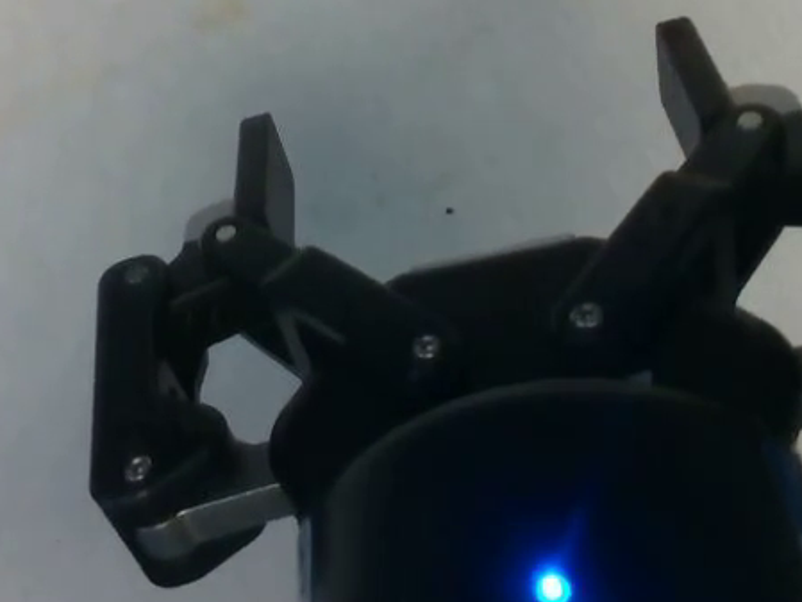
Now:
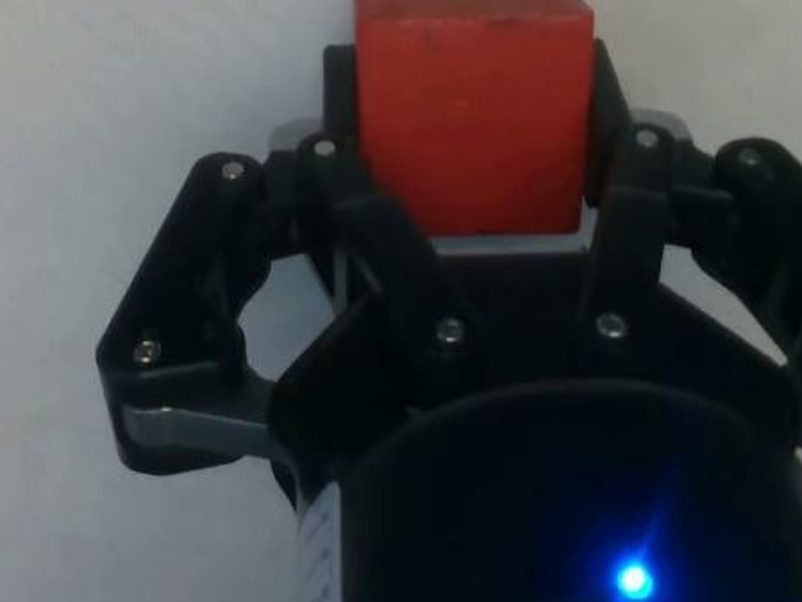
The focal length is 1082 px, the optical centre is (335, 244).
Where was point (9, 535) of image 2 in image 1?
[75, 178]
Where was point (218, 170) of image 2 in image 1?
moved
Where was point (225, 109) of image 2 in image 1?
out of view
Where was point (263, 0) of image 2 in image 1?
out of view
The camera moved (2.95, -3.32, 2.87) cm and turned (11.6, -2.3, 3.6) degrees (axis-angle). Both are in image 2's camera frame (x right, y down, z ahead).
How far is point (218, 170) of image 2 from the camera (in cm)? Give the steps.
Match in image 1: it moved, so can't triangulate
Depth by eye ≈ 19.6 cm
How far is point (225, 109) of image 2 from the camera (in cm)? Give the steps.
Match in image 1: out of view, so can't triangulate
Depth by eye ≈ 29.3 cm
